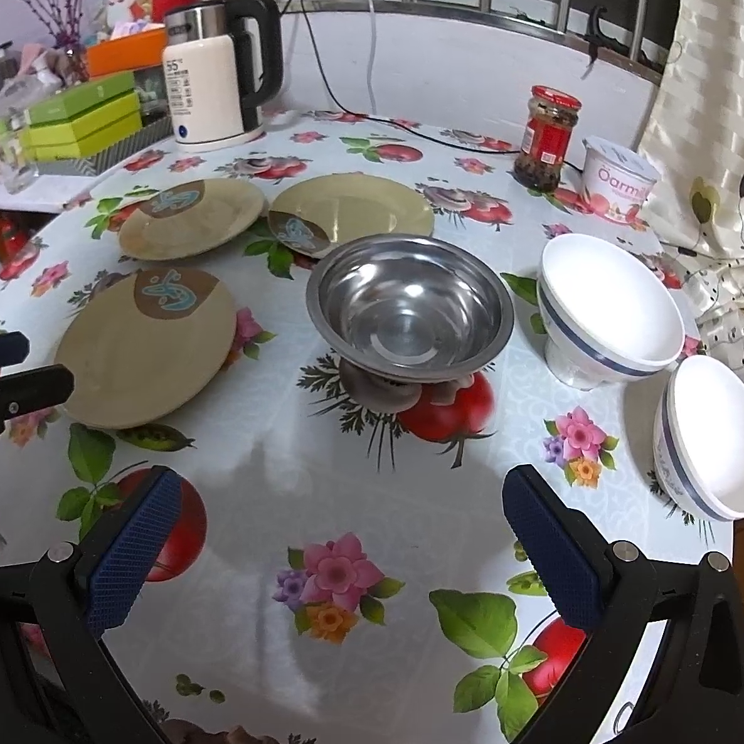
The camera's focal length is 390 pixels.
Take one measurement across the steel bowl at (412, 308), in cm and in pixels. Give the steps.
Real size ≈ 12.7 cm
Opposite edges: (306, 298), (513, 319)
Apparent size = √((513 − 306)² + (319 − 298)²) = 208 px
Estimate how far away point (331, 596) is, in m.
0.16
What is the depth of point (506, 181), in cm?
43.0
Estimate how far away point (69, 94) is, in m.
0.41
